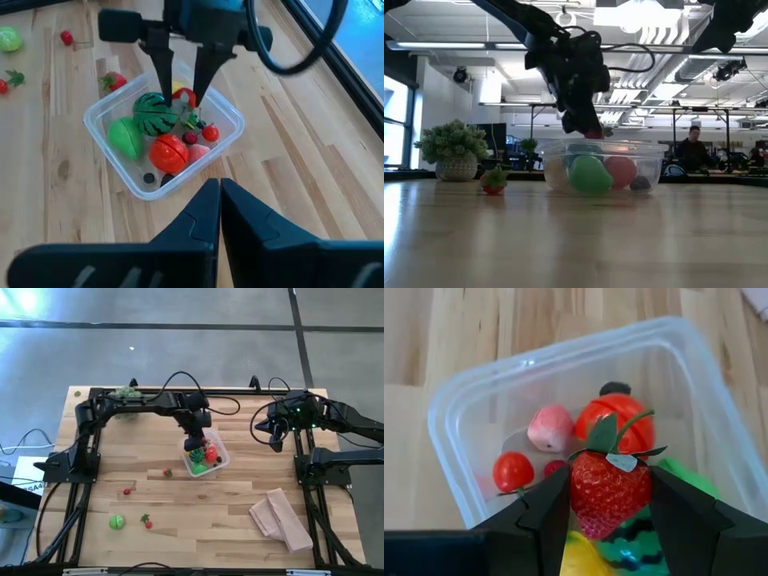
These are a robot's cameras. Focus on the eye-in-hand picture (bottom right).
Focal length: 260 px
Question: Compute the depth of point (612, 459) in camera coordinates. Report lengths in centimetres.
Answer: approximately 9.6 centimetres

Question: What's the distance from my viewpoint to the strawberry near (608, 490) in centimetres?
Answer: approximately 9.0 centimetres

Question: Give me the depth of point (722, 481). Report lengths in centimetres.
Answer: approximately 23.5 centimetres

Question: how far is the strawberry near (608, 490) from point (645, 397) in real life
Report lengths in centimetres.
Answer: approximately 15.6 centimetres

